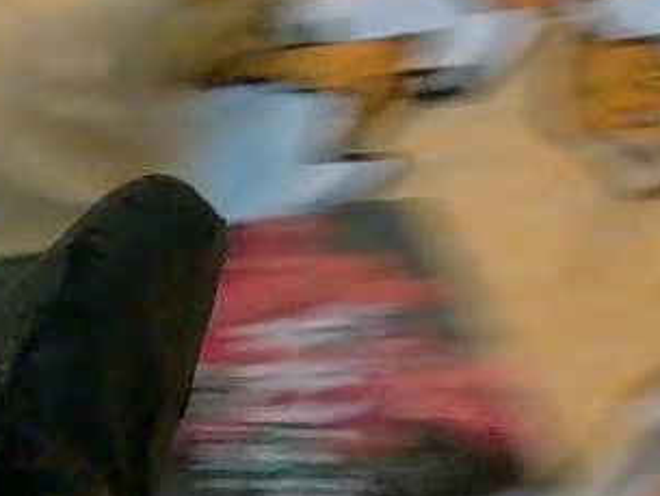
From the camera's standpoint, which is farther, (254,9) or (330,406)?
(254,9)

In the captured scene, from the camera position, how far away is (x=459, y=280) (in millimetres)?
313

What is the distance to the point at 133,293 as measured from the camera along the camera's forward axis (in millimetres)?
82

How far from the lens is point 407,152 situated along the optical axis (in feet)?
1.205

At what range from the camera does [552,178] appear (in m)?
0.353

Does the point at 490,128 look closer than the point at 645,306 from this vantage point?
No

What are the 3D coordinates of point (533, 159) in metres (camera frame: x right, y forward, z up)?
(0.084, 0.362, 0.036)

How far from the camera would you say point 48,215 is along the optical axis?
33.0cm

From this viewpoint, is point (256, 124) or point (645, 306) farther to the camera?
point (256, 124)

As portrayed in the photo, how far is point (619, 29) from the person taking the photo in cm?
42.4

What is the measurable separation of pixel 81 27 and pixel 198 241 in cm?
24.2

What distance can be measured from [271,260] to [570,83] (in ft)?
0.547

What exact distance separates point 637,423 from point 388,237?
11.2cm

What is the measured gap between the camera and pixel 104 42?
318 mm

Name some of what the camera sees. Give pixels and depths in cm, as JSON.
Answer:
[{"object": "book", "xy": [325, 390], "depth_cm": 28.0}]

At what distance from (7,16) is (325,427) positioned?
0.180m

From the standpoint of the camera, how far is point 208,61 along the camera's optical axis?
37.5 centimetres

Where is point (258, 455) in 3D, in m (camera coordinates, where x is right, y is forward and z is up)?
(-0.020, 0.265, -0.059)
